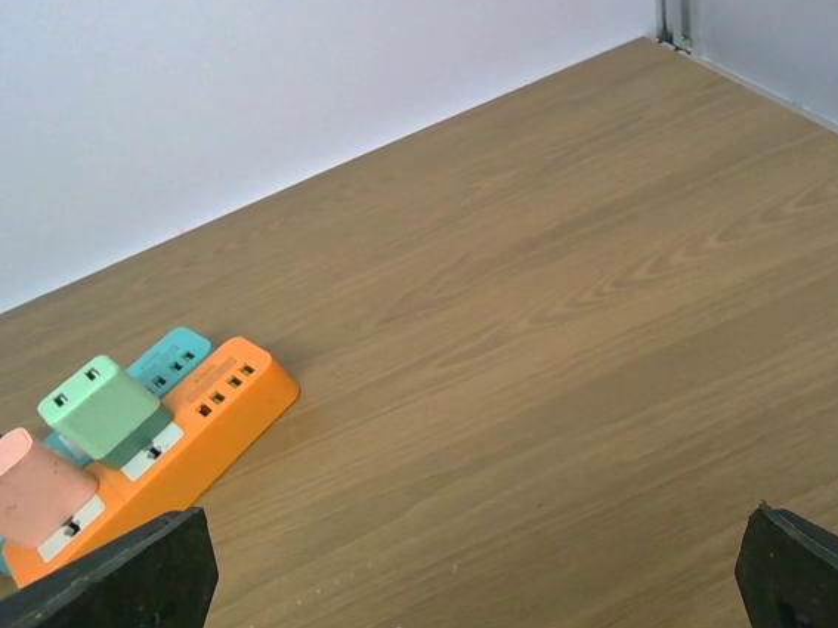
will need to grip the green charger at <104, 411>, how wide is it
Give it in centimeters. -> About 5.1 cm.
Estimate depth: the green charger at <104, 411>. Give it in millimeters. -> Depth: 285 mm.
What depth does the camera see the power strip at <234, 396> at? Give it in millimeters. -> 315 mm from the camera.
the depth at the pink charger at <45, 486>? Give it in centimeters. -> It's about 27.4 cm away.
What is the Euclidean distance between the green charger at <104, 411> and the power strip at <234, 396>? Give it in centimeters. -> About 6.1 cm, straight-line.
